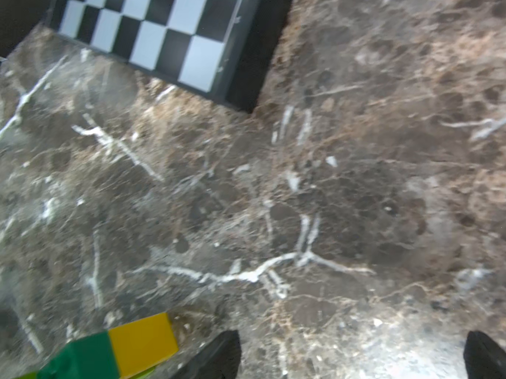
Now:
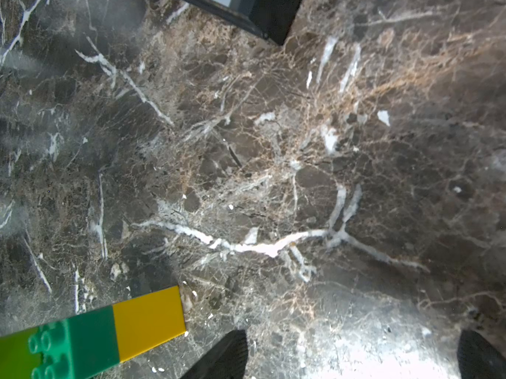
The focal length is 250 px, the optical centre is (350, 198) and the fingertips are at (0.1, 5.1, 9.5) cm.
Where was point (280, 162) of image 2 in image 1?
[256, 203]
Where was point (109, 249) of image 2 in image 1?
[103, 299]
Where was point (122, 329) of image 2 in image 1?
[121, 352]
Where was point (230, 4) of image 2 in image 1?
[210, 90]
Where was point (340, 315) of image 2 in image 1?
[312, 321]
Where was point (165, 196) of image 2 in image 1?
[157, 243]
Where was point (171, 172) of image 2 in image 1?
[163, 221]
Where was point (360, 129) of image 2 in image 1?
[315, 171]
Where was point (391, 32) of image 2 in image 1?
[331, 100]
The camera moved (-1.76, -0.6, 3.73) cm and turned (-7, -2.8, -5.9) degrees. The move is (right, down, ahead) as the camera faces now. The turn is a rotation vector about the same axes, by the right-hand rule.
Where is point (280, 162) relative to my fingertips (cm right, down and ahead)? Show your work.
Match in image 1: (256, 203)
Lens distortion: small
Without the rotation = (256, 203) rotated by (7, 2.8, 5.9) degrees = (271, 164)
Shift in x = 271 − 280 = -9 px, too small to triangulate
Estimated depth ≈ 14.8 cm
Right of the camera = (x − centre x) × depth / focal length = (280 − 350) × 14.8 / 250 = -4.1 cm
Down from the camera = (y − centre y) × depth / focal length = (162 − 198) × 14.8 / 250 = -2.1 cm
From the fingertips = (right, down, depth) − fingertips = (-4.1, -2.1, 14.8) − (0.1, 5.1, 9.5) = (-4.2, -7.2, 5.3) cm
Between the fingers? no
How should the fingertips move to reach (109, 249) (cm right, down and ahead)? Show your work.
Match in image 1: (103, 299)
Lens distortion: small
Without the rotation = (103, 299) rotated by (7, 2.8, 5.9) degrees = (127, 239)
Shift in x = 127 − 109 = 18 px
Pixels from centre = 127 − 350 = -223 px
Depth = (focal length × move right − pixels from centre × move ahead) / shift = (250 × (-1.76) − (-223) × 3.73) / 18 = (-440 − (-831.79)) / 18 = 391.79 / 18 = 21.8 cm
Right of the camera ≈ -21.1 cm
Down from the camera ≈ 4.2 cm
From the fingertips = (right, down, depth) − fingertips = (-21.1, 4.2, 21.8) − (0.1, 5.1, 9.5) = (-21.2, -0.9, 12.3) cm
Between the fingers? no
